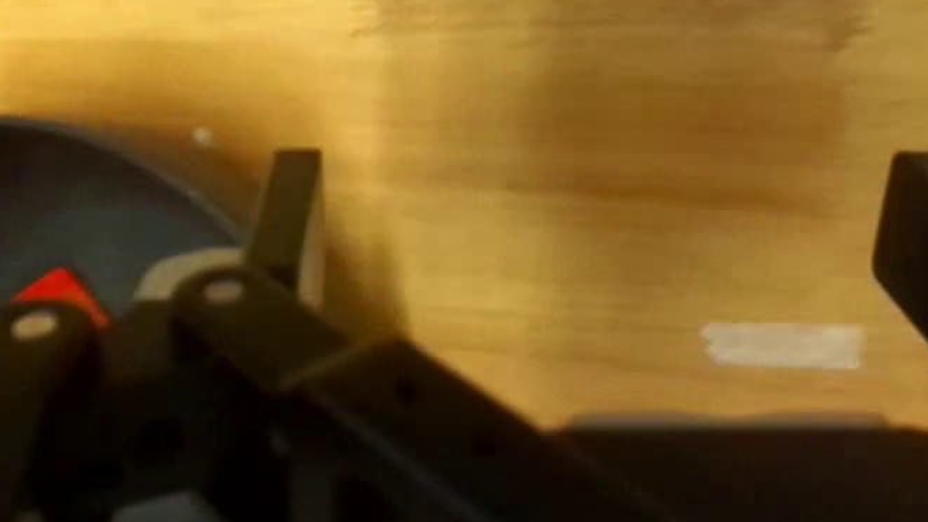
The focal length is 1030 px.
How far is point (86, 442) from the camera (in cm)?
10.4
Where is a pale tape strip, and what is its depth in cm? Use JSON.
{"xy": [783, 346], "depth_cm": 27.4}
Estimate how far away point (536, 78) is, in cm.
27.4
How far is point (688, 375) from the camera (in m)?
0.28
